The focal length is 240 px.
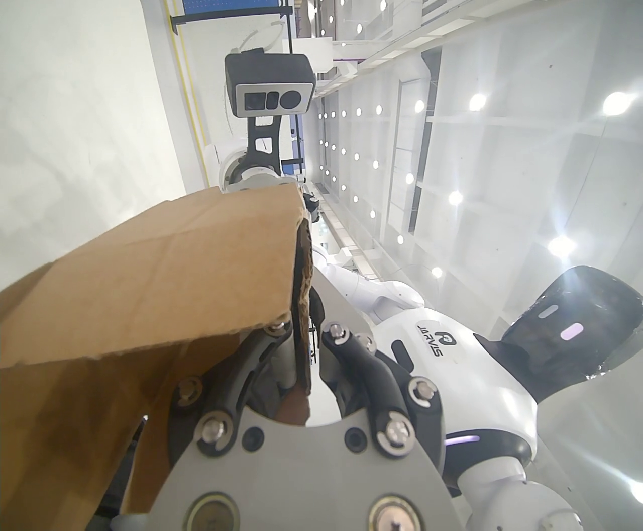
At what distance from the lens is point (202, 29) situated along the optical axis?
7.238 feet

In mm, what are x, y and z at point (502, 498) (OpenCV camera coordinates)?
(246, 289, 269)

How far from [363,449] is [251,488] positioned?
2.7 centimetres

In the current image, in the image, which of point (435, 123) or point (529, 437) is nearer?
point (529, 437)

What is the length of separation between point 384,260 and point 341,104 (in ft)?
15.515

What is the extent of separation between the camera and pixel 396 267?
6.251m

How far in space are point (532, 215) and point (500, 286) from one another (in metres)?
1.262

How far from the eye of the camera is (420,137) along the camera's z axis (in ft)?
16.522

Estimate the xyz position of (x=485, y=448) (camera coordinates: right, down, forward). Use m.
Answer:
(0.248, 0.249, 0.314)

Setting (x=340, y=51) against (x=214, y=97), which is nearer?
(x=214, y=97)

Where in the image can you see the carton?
(166,282)

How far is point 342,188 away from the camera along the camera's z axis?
7651 millimetres

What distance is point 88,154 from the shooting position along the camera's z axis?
0.313m

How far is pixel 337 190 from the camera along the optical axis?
7891 millimetres

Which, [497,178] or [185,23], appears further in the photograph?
[497,178]

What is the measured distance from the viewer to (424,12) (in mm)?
3716

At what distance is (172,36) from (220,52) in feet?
1.554

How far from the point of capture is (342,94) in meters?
6.776
